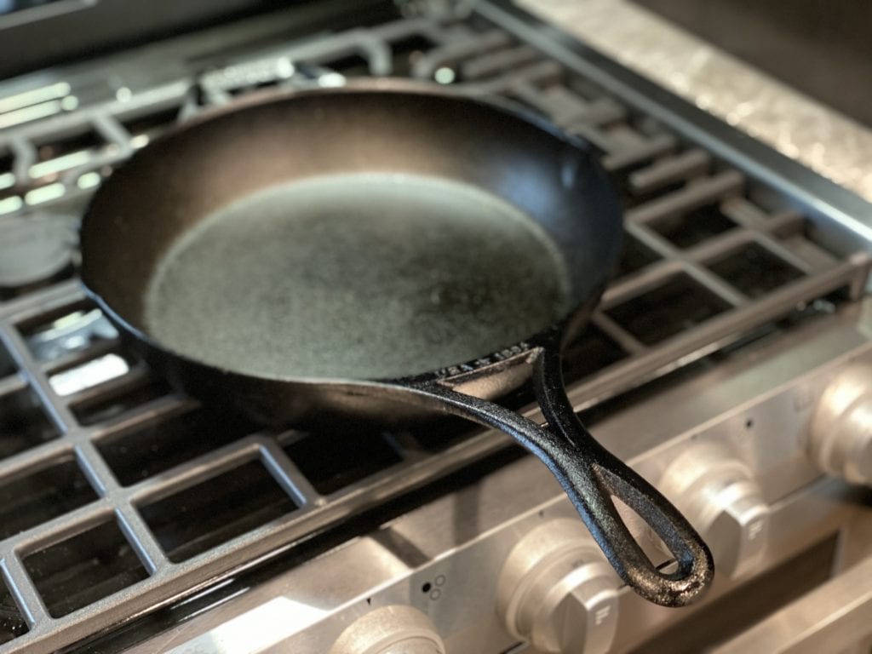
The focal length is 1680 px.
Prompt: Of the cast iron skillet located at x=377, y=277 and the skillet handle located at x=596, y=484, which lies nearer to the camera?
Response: The skillet handle

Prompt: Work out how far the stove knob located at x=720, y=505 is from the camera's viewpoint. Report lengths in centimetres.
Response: 71.5 cm

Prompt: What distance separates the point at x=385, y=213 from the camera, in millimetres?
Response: 875 mm

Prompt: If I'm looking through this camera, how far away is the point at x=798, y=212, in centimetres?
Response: 85.3 cm

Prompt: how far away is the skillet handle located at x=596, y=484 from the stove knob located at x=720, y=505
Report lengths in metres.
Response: 0.124 m

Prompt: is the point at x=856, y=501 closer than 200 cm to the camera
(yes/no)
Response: Yes

